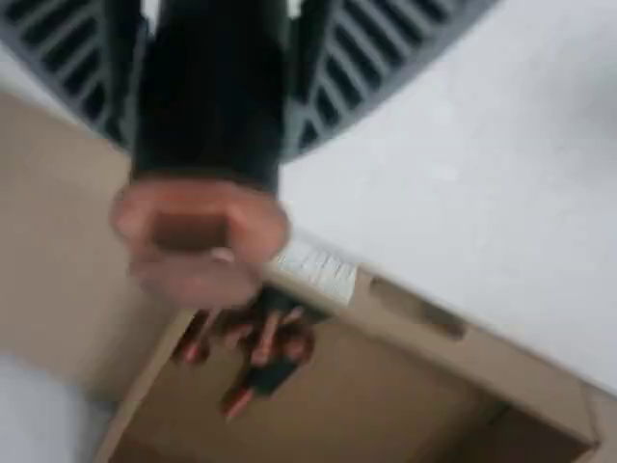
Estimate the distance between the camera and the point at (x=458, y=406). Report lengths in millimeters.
roughly 316 millimeters
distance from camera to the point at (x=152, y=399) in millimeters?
roughly 316 millimeters
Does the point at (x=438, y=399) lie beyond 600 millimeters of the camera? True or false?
false
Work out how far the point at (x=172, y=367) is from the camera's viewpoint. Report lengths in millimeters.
roughly 321 millimeters
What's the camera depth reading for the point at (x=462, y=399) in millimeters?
roughly 317 millimeters
